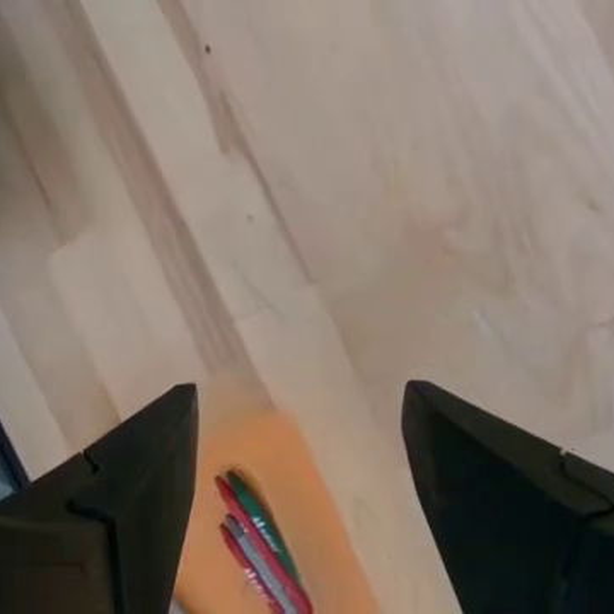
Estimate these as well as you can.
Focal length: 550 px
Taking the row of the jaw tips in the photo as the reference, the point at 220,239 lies above it.
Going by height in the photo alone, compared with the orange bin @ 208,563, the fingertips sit higher.
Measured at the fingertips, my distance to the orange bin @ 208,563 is 24.4 cm.
